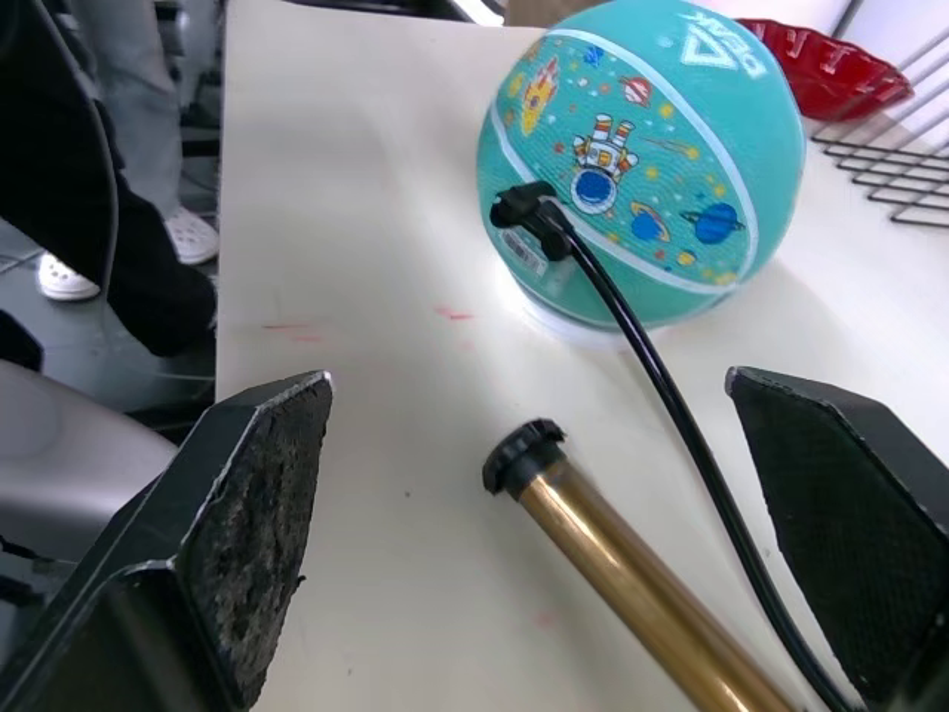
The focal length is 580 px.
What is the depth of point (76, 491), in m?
0.36
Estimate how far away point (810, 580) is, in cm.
7.8
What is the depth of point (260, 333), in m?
0.31
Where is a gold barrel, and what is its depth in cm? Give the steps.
Pixel: (700, 656)
Edges: (627, 627), (678, 581)
Size in pixels = sqrt((678 - 627)^2 + (627 - 581)^2) = 69 px
True size: about 2.7 cm
Distance = focal length * true size / size in pixels = 580 * 2.7 / 69 = 22.7 cm
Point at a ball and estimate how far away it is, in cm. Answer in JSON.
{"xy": [650, 110], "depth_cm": 24.6}
